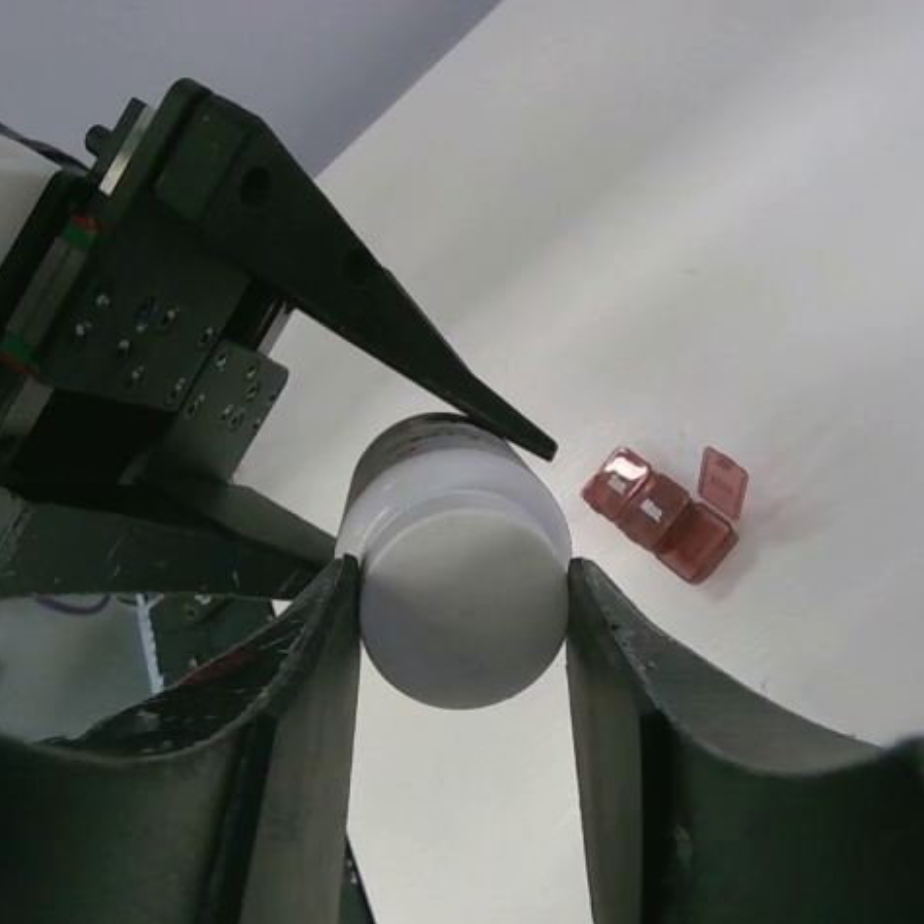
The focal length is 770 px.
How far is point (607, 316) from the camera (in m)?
0.509
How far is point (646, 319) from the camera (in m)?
0.494
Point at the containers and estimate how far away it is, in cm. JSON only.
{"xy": [666, 510], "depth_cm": 42.1}
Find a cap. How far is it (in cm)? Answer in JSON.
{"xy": [462, 605], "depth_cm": 13.6}
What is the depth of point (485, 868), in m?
0.429
